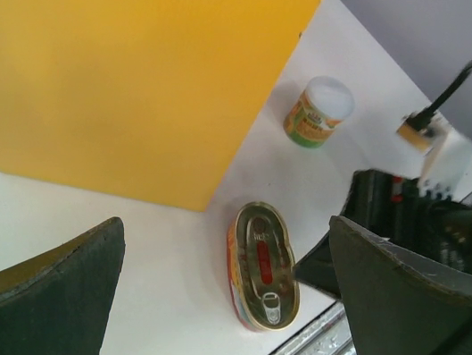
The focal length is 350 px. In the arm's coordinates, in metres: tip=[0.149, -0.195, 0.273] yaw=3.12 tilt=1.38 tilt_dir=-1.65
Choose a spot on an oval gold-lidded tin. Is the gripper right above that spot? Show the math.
Oval gold-lidded tin: at (265, 291)
Spot straight below the gripper: (157, 315)
Offset right in the picture ≈ 0.111 m
Offset up in the picture ≈ 0.023 m
Picture right, in the arm's axes = (cos(yaw), sin(yaw)) = (cos(3.12), sin(3.12)) = (-1.000, 0.022)
Picture up, in the arm's axes = (-sin(yaw), cos(yaw)) = (-0.022, -1.000)
Move = offset right · picture right + offset up · picture up = 0.111 · (-1.000, 0.022) + 0.023 · (-0.022, -1.000) = (-0.112, -0.021) m
New position = tip + move = (0.149, -0.195) + (-0.112, -0.021) = (0.037, -0.216) m
Length of the move = √((-0.112)² + (-0.021)²) = 0.114 m
Lined up (within 0.02 m)? 0.114 ≥ 0.02, so no
